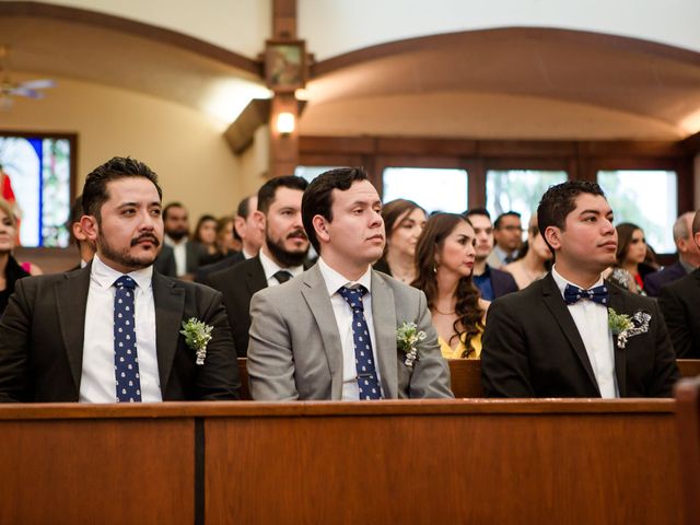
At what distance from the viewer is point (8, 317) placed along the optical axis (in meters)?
3.56

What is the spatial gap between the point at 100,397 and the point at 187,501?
3.35 feet

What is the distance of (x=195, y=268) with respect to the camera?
10.6 m

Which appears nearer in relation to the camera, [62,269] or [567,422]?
[567,422]

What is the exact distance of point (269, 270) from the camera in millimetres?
5098

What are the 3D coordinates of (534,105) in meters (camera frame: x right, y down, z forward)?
(2.31, -1.97, 13.05)

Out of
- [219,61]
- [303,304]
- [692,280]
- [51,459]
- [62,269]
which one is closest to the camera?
[51,459]

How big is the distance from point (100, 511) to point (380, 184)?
10460 millimetres

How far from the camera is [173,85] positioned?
1223cm

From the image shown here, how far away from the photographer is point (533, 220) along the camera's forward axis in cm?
679

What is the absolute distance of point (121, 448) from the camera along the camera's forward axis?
259 cm

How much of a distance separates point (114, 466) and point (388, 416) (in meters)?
0.69

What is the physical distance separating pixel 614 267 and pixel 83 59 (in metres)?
7.40

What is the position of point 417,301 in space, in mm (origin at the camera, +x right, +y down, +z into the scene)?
(245, 141, 3787)

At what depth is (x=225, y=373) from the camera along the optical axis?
3.66 metres

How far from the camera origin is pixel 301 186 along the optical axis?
5242 mm

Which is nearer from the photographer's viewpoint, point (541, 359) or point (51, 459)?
point (51, 459)

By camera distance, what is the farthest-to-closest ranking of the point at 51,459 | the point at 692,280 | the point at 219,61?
the point at 219,61, the point at 692,280, the point at 51,459

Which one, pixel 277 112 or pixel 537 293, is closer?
pixel 537 293

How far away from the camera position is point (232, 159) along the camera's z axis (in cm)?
1341

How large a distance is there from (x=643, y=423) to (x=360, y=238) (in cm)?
133

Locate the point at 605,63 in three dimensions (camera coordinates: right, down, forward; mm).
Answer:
(2754, -2141, 11234)

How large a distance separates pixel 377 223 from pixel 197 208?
984cm
